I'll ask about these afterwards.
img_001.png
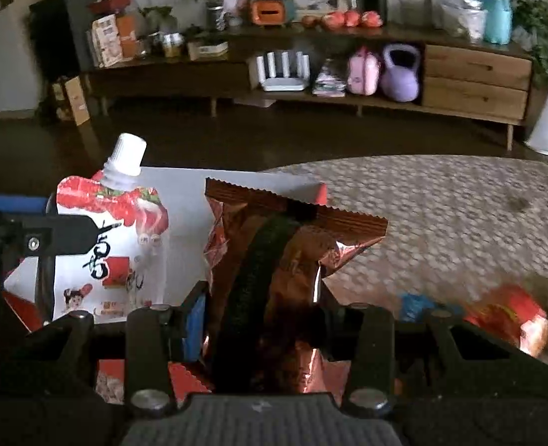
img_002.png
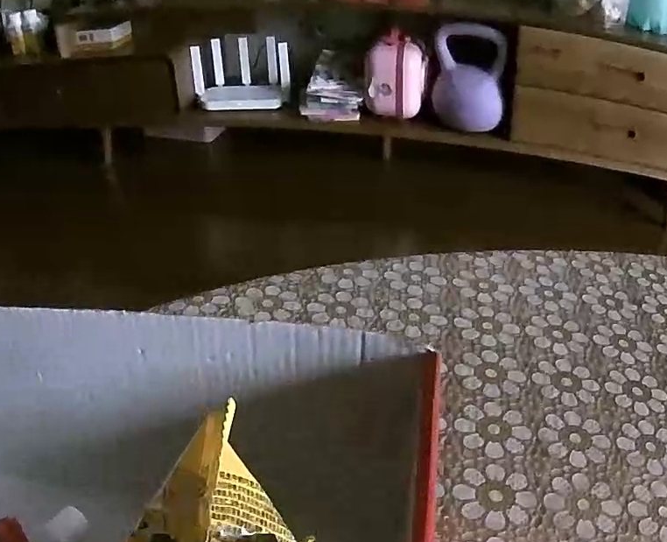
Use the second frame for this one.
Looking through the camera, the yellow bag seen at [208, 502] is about 12.9 cm away.
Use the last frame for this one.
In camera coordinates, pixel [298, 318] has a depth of 43.3 cm.
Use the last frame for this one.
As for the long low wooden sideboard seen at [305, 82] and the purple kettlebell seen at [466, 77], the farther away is the long low wooden sideboard.
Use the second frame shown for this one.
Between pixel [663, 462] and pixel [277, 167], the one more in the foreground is pixel [663, 462].
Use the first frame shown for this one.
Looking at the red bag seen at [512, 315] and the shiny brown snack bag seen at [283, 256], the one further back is the red bag.
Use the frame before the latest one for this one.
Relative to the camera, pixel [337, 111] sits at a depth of 192.0 cm.
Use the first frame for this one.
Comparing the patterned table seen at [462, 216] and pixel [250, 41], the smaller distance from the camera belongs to the patterned table seen at [462, 216].
